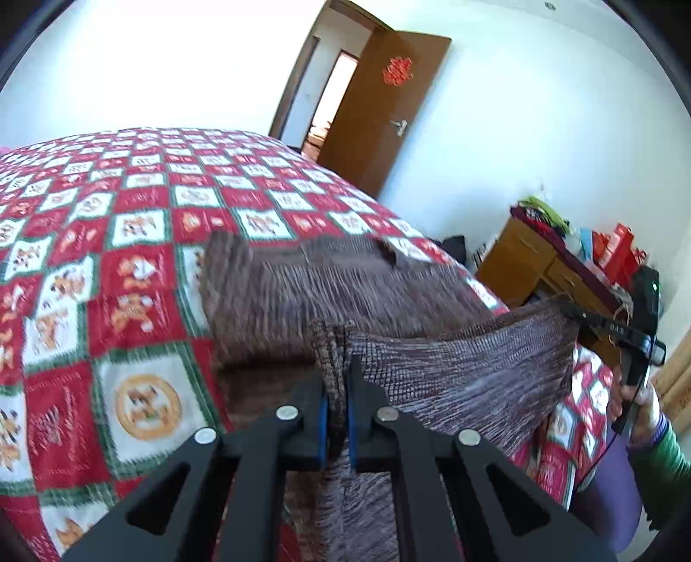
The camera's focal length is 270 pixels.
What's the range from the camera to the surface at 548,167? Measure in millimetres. about 1214mm
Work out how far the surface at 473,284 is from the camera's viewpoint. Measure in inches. about 20.2in
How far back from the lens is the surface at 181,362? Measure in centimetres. about 17.5cm
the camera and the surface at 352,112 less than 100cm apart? no
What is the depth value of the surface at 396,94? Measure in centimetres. about 183.7cm
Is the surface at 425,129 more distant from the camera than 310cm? no
